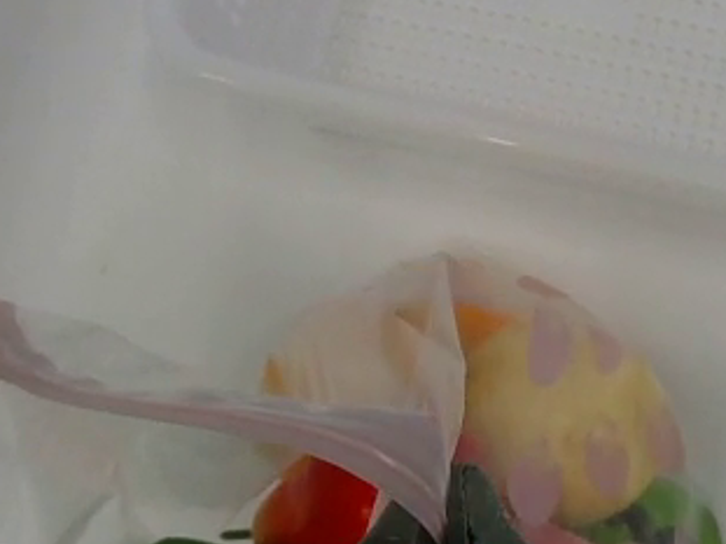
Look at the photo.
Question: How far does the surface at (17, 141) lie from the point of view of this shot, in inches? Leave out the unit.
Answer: 19.9

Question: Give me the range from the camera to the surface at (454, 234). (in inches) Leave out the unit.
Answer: 18.0

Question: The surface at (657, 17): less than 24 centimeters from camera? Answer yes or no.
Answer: No.

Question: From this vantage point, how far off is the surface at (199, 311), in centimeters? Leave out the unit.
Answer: 46.0

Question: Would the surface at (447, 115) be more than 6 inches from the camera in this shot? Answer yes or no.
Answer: Yes.

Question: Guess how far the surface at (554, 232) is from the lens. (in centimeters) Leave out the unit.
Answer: 45.0

